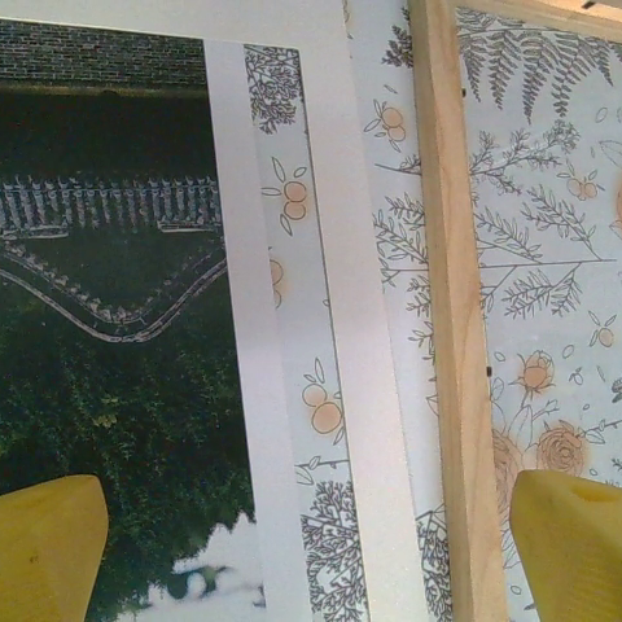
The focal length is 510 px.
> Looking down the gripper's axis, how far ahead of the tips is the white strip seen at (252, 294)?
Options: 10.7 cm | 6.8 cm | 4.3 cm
10.7 cm
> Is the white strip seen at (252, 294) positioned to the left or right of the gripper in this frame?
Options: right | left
left
